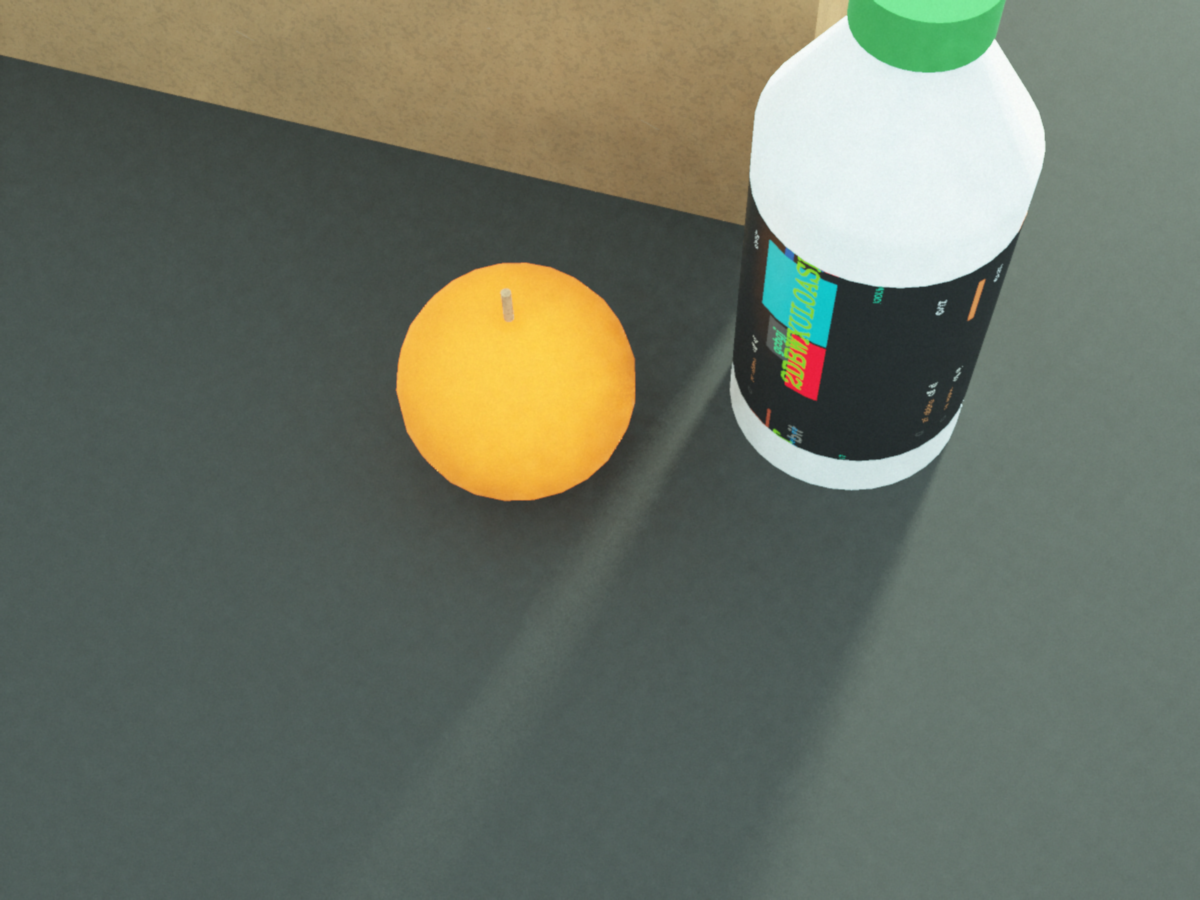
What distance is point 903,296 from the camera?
1.093 ft

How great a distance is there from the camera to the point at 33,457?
1.370ft

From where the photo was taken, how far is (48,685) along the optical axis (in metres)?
0.383

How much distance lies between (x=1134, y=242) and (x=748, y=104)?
4.97 inches

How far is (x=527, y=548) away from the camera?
0.400 meters

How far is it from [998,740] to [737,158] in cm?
17.4

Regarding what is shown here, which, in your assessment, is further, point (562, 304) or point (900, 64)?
point (562, 304)

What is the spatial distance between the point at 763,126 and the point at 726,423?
107 mm

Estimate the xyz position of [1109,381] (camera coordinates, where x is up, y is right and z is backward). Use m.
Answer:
(0.019, 0.141, -0.422)

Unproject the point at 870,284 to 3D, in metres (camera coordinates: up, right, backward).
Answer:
(0.036, 0.059, -0.331)

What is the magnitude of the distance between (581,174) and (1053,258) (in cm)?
14.1

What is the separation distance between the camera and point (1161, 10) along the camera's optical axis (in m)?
0.496

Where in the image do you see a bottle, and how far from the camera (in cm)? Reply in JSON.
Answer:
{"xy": [878, 237], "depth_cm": 31.8}

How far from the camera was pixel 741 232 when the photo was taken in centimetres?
45.2

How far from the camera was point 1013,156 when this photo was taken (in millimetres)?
318

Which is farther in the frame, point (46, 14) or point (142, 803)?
point (46, 14)

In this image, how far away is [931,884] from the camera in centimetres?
35.3
